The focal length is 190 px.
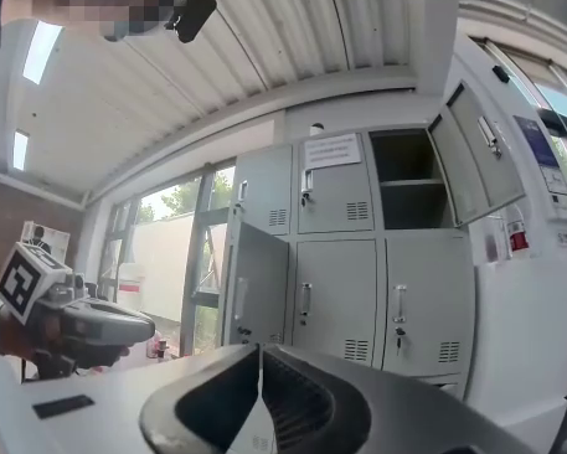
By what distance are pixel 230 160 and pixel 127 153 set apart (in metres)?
1.41

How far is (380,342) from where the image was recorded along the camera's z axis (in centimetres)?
47.1

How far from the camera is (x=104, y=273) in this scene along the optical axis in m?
2.44

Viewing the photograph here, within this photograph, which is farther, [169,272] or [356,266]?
[169,272]

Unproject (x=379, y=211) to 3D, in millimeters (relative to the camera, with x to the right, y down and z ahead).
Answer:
(323, -59, 613)

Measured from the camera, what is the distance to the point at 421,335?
0.43 m

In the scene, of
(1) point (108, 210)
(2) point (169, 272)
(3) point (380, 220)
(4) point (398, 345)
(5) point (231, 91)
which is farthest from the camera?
(1) point (108, 210)

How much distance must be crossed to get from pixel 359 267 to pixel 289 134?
1.29 metres

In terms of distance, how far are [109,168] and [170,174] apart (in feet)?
3.44

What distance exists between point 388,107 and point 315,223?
4.267ft

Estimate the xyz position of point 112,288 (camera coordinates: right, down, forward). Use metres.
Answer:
(-2.744, 0.890, 2.184)

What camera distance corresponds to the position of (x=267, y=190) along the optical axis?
2.627 feet

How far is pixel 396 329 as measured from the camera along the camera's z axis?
45.9 cm

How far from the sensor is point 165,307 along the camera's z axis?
173.8 centimetres

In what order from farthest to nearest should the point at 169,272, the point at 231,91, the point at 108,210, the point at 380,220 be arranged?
the point at 108,210, the point at 169,272, the point at 231,91, the point at 380,220

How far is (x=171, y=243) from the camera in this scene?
2018mm

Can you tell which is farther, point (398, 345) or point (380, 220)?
point (380, 220)

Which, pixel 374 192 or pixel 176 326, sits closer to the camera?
pixel 374 192

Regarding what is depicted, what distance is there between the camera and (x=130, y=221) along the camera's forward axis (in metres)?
2.56

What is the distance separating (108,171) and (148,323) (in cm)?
336.1

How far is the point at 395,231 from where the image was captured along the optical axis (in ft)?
1.88

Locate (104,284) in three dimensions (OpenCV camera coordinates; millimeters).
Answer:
(-3100, 889, 2314)

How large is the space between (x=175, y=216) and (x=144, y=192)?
1090 millimetres
